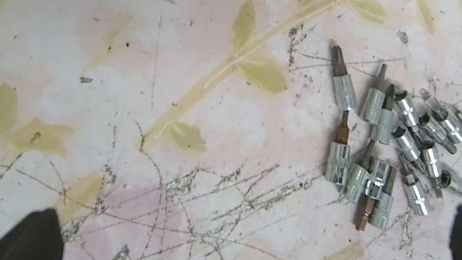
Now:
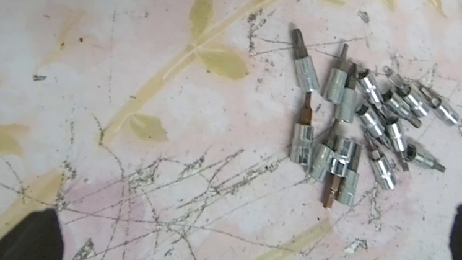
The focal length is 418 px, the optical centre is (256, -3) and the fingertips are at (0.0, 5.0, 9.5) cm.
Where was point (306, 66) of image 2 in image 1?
[344, 84]
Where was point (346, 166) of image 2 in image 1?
[381, 189]
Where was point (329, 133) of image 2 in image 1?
[364, 153]
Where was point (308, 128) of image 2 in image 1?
[344, 147]
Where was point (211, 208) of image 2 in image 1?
[245, 223]
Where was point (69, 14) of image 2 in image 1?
[117, 18]
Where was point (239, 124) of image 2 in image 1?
[276, 139]
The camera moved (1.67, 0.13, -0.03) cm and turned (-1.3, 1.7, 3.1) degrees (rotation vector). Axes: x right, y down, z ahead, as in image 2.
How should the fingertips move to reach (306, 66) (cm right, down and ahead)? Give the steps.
Same point in image 1: (344, 84)
Lens distortion: small
Corrected for the turn = (344, 84) rotated by (1.3, -1.7, -3.1) degrees = (335, 69)
Parallax in x = 335 − 306 = 29 px
Pixels from centre = 335 − 256 = 79 px
Depth = (focal length × move right − pixels from centre × move ahead) / parallax = (418 × 1.67 − 79 × (-0.03)) / 29 = (698.06 − (-2.37)) / 29 = 700.43 / 29 = 24.2 cm
Right of the camera ≈ 2.9 cm
Down from the camera ≈ 3.7 cm
From the fingertips = (right, down, depth) − fingertips = (2.9, 3.7, 24.2) − (0.0, 5.0, 9.5) = (2.9, -1.3, 14.7) cm
Is that point where the fingertips would close? no
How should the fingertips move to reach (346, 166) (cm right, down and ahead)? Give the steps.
Same point in image 1: (381, 189)
Lens distortion: small
Corrected for the turn = (381, 189) rotated by (1.3, -1.7, -3.1) degrees = (376, 169)
Parallax in x = 376 − 346 = 30 px
Pixels from centre = 376 − 256 = 120 px
Depth = (focal length × move right − pixels from centre × move ahead) / parallax = (418 × 1.67 − 120 × (-0.03)) / 30 = (698.06 − (-3.6)) / 30 = 701.66 / 30 = 23.4 cm
Right of the camera ≈ 5.0 cm
Down from the camera ≈ 8.8 cm
From the fingertips = (right, down, depth) − fingertips = (5.0, 8.8, 23.4) − (0.0, 5.0, 9.5) = (5.0, 3.8, 13.9) cm
Is that point where the fingertips would close? no
